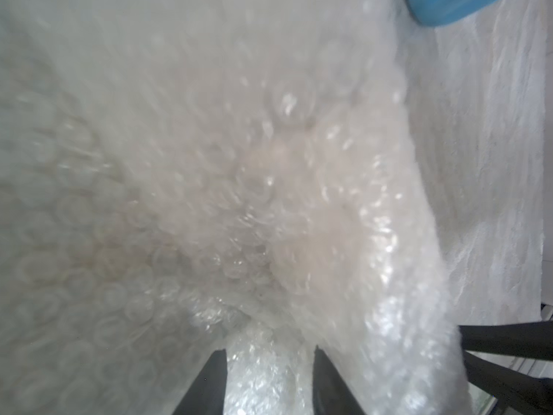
> How far away does the surface at 174,325 sit from the point where this was shot?
Measured from the camera, the surface at 174,325 is 9.4 centimeters away.
> closer one? the surface at 495,124 / the surface at 165,299
Checking the surface at 495,124 against the surface at 165,299, the one with less depth is the surface at 165,299.
> closest to cam between the surface at 241,255 and the surface at 343,405?
Of the surface at 241,255 and the surface at 343,405, the camera is closer to the surface at 343,405.
> Guess how far the surface at 214,298 is from the lens.
From the viewpoint of this photo, the surface at 214,298 is 10.4 centimeters away.
> Can you estimate how far the surface at 165,299 is from the surface at 241,255?
Measured point to point, the surface at 241,255 and the surface at 165,299 are 3.4 centimeters apart.
> Check: the surface at 430,145 nearer than 40 centimeters to camera? Answer yes or no.
yes
